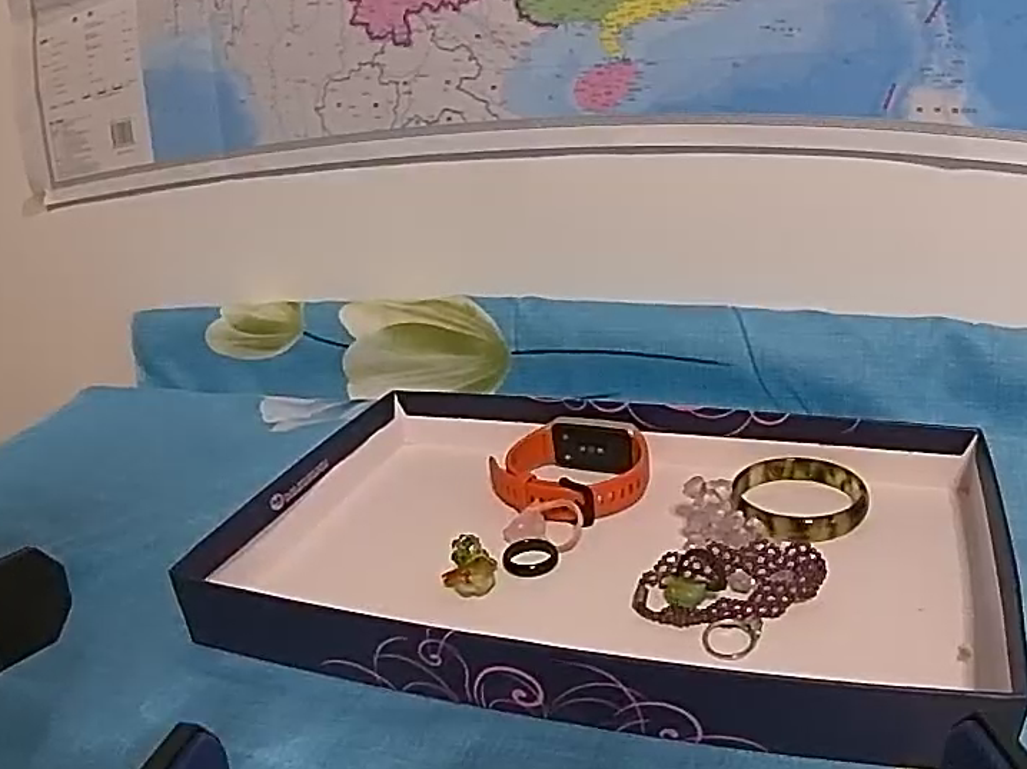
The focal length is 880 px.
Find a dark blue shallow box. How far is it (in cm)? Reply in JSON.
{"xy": [325, 571], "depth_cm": 35.5}
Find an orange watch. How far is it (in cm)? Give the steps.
Location: (602, 448)
Edge pixels: (490, 460), (648, 480)
Apparent size = √((648 − 490)² + (480 − 460)²) = 159 px
Real size ≈ 7.4 cm
Distance = focal length × real size / apparent size = 880 × 7.4 / 159 = 41.0 cm
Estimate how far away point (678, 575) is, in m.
0.326
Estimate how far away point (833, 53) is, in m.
0.419
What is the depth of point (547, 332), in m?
0.524
